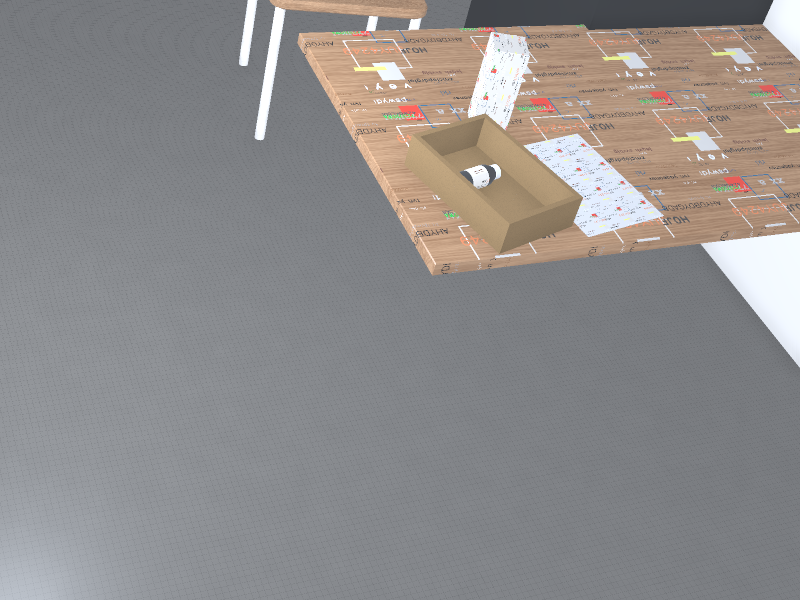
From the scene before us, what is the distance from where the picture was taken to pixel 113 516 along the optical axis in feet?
8.46

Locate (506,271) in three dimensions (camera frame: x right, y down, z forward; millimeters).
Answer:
(289, -77, 3426)

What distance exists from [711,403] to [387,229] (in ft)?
3.20

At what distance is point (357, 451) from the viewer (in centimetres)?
284.4

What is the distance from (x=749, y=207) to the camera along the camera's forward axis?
2.71 meters

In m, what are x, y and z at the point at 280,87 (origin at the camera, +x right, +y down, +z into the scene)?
(-0.365, -0.649, 3.849)

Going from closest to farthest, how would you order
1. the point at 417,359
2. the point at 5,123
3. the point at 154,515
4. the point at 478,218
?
the point at 478,218
the point at 154,515
the point at 417,359
the point at 5,123

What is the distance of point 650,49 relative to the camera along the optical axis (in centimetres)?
313.2

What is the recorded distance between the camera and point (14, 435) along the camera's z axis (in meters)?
2.68

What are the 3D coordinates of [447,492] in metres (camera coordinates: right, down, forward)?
(0.106, 0.429, 2.811)

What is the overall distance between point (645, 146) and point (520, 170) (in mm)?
382

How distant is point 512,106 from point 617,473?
0.91 metres

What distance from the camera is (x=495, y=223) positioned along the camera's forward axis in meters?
2.39

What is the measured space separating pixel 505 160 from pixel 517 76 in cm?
17.6

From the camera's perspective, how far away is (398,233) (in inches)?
135.78

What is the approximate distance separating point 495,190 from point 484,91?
22.5 centimetres

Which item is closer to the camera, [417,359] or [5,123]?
[417,359]

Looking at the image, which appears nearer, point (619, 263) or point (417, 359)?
point (417, 359)

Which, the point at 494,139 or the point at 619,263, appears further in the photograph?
the point at 619,263

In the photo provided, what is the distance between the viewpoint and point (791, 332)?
340.0 centimetres

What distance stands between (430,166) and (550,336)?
916 millimetres

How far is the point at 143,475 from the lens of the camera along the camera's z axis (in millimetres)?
2671

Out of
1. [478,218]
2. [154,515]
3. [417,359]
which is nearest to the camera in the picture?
[478,218]
